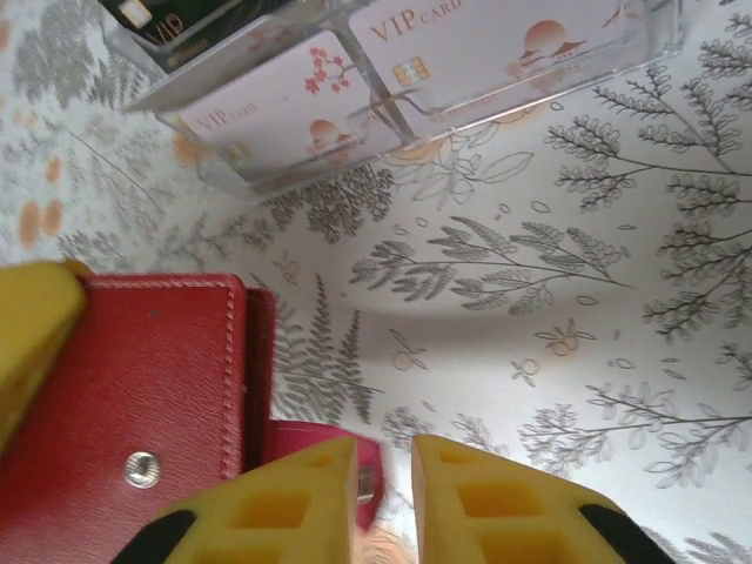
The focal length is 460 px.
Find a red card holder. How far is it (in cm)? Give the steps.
Location: (162, 370)
Edges: (25, 419), (268, 419)
Span in the image = 268 - 25 = 243 px
Physical span ≈ 6.4 cm
Depth = focal length × physical span / span in the image = 460 × 6.4 / 243 = 12.1 cm
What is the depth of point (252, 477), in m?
0.073
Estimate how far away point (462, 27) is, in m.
0.150
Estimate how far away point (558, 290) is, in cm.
16.1
